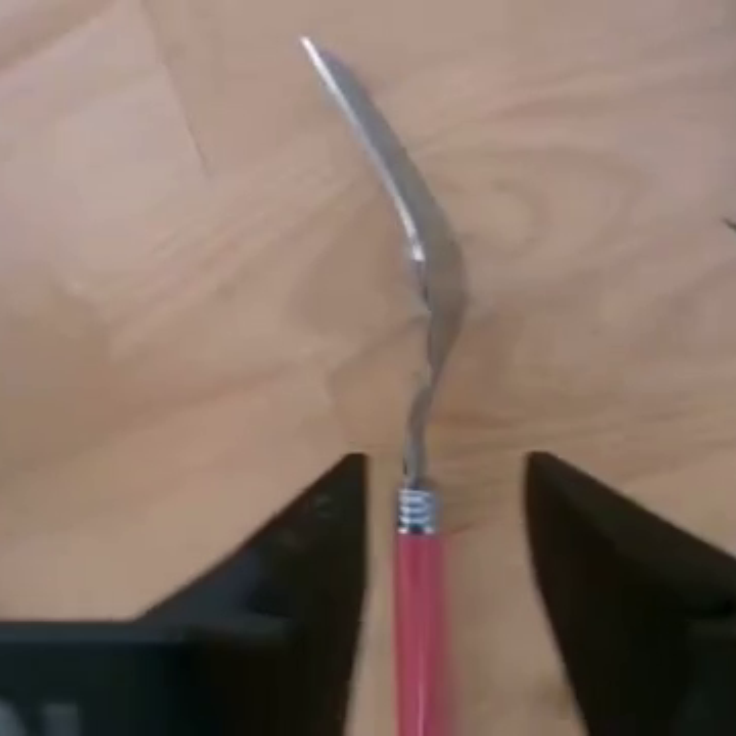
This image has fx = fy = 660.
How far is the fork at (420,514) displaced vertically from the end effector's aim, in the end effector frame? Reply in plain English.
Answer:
To line the gripper up with the fork at (420,514) in its own frame, it must move 2.3 centimetres down.
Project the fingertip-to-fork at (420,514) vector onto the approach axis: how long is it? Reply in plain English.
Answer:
The along-axis distance from the fingertips to the fork at (420,514) works out to 3.0 centimetres.
